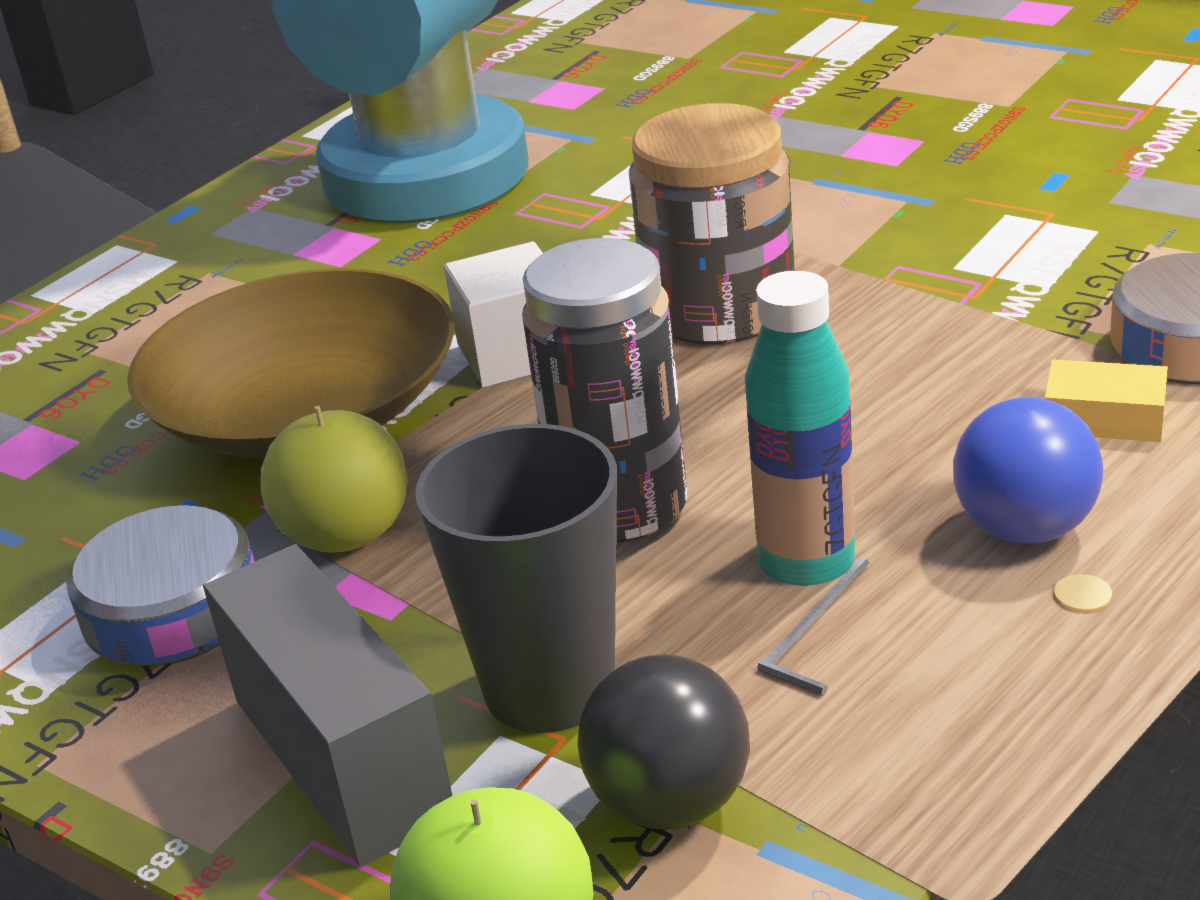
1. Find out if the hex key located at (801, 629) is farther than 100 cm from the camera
No
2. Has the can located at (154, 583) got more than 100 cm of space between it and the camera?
No
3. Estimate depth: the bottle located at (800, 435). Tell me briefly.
Close to 76.3 cm.
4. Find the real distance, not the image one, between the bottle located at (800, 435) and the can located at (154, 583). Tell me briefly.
~29.9 cm
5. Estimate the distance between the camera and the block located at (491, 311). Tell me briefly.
Looks like 95.8 cm.
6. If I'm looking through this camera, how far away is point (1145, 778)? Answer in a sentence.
The camera is 161.4 cm from point (1145, 778).
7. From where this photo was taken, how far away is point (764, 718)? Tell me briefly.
Close to 73.9 cm.
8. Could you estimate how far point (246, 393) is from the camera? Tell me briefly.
99.7 cm, roughly.
